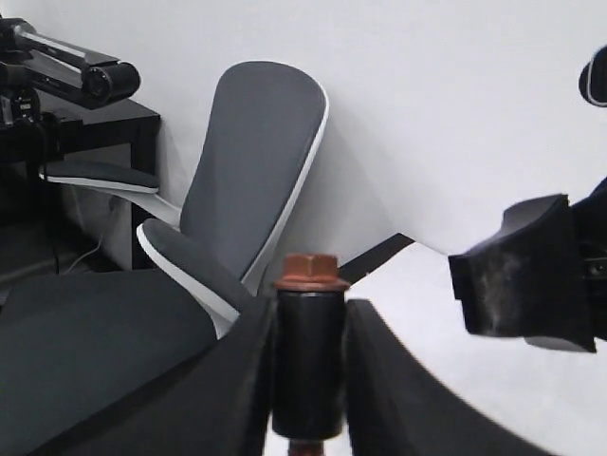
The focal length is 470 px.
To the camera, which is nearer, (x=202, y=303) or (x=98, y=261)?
(x=202, y=303)

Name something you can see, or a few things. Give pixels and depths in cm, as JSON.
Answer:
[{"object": "black sleeve", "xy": [305, 352], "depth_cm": 10.4}, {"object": "office chair", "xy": [257, 171], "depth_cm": 77.1}]

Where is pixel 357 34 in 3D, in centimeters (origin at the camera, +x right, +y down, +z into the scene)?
(8.7, -28.5, 77.5)

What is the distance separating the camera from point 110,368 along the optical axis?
0.814 meters

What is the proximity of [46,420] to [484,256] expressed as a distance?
0.802m

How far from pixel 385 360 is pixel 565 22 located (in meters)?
0.632

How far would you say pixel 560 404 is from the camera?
0.540 meters

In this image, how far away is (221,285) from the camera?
56.3cm

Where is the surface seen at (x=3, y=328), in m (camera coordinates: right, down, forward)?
(-0.554, 0.222, 0.871)

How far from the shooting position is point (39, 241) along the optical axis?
5.449 feet

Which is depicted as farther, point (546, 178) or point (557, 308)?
point (546, 178)

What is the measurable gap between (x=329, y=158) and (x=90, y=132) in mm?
590

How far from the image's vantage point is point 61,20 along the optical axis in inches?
56.50

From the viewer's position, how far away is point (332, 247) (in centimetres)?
95.5

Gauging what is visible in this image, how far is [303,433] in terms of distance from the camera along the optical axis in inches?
3.98

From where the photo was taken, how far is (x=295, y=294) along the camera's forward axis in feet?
0.352

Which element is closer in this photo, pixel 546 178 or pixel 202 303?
pixel 202 303

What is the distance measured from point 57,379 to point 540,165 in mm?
819
